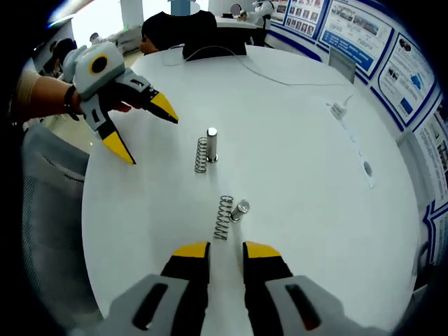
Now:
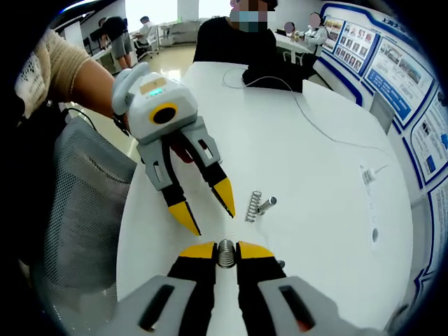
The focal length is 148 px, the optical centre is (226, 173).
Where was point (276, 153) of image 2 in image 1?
[221, 103]
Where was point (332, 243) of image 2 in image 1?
[317, 181]
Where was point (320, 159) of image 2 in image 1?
[274, 101]
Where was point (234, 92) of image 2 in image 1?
[174, 68]
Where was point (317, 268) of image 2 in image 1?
[309, 213]
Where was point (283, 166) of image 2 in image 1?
[230, 112]
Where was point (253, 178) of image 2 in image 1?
[197, 130]
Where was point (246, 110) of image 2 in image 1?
[187, 78]
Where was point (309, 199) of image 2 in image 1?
[270, 137]
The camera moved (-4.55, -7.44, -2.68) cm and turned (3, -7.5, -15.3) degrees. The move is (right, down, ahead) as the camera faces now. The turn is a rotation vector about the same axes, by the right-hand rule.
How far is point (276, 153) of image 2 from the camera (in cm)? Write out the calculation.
Match in image 1: (221, 103)
Lens distortion: too large to triangulate
Estimated depth: about 29.6 cm
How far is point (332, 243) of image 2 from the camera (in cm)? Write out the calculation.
Match in image 1: (317, 181)
Lens distortion: too large to triangulate
Estimated depth: about 21.3 cm
